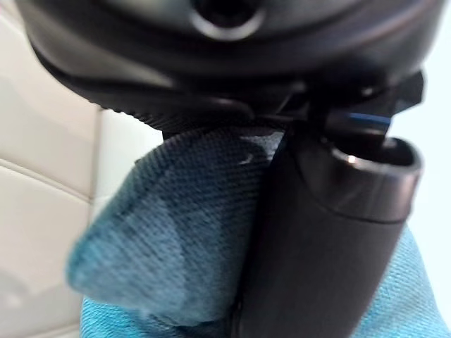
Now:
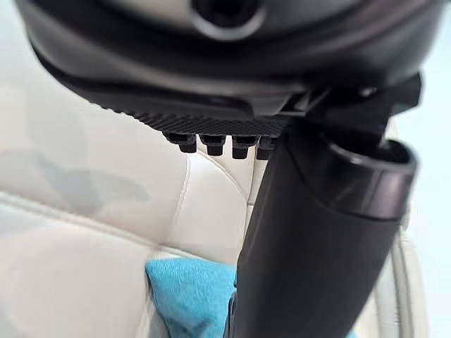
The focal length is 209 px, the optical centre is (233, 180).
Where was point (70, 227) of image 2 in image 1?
out of view
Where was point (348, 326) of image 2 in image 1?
on the gripper
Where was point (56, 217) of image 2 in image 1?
out of view
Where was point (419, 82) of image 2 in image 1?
on the gripper
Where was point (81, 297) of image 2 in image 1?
out of view
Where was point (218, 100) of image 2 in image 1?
on the gripper
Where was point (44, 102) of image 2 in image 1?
out of view
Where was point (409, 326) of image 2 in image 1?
hidden
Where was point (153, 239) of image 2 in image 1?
out of view
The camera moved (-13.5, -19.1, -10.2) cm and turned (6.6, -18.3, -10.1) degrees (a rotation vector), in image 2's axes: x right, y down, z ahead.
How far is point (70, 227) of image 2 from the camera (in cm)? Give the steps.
Same point in image 1: out of view, so can't triangulate
Estimated depth ~ 17.9 cm
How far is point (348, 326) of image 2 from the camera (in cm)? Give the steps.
Same point in image 1: it moves with the camera, so can't triangulate
Estimated depth ~ 5.9 cm
